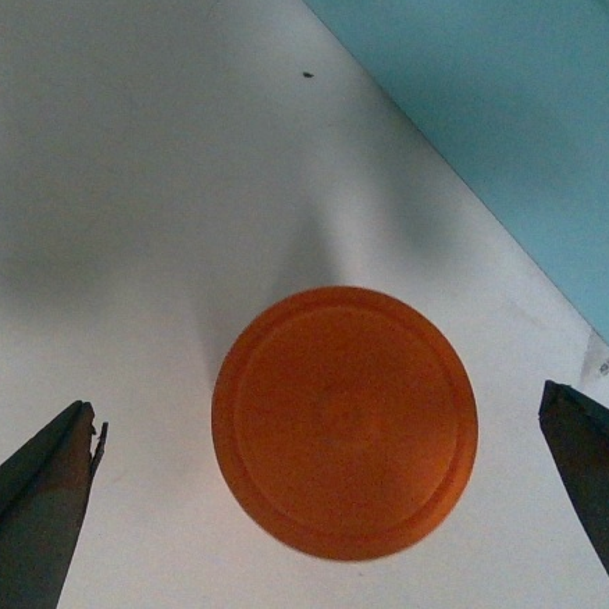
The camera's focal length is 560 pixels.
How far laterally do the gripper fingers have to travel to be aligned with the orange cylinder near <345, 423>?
7 millimeters right

